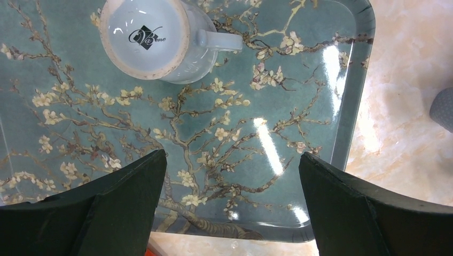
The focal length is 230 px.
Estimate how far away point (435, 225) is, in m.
0.050
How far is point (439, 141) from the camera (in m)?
0.277
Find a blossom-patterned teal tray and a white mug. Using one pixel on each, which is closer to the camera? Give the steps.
Blossom-patterned teal tray: pixel (352, 80), depth ≈ 25.8 cm
White mug: pixel (155, 37), depth ≈ 17.1 cm
Depths: 17.1 < 25.8
Answer: white mug
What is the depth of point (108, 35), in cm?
16.4
